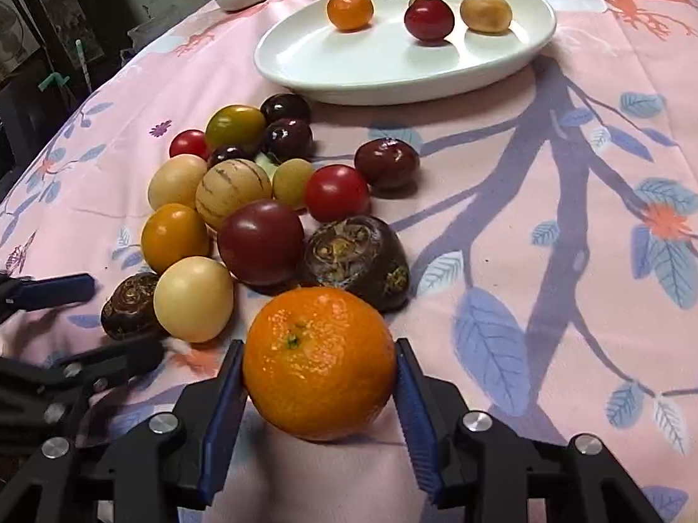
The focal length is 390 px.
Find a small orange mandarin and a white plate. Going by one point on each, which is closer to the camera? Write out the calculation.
Small orange mandarin: at (318, 352), depth ≈ 9.6 cm
White plate: at (377, 64), depth ≈ 27.7 cm
Depths: 9.6 < 27.7
Closer to the camera: small orange mandarin
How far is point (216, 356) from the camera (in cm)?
16.3
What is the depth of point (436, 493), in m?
0.06
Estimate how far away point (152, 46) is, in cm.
56.4
